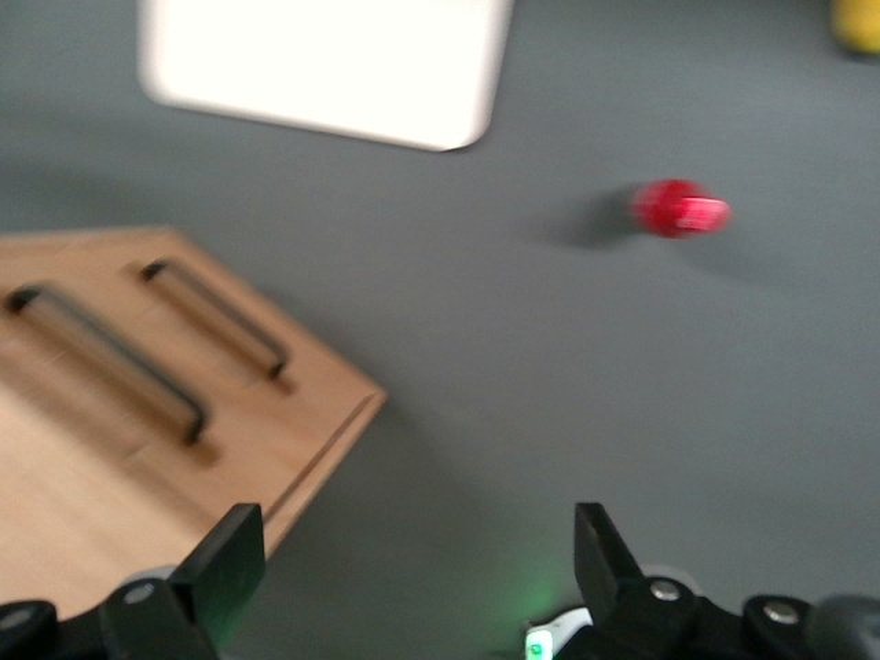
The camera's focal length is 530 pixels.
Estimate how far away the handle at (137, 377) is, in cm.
38.5
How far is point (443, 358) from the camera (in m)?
0.634
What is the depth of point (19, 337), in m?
0.355
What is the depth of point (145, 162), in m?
0.625
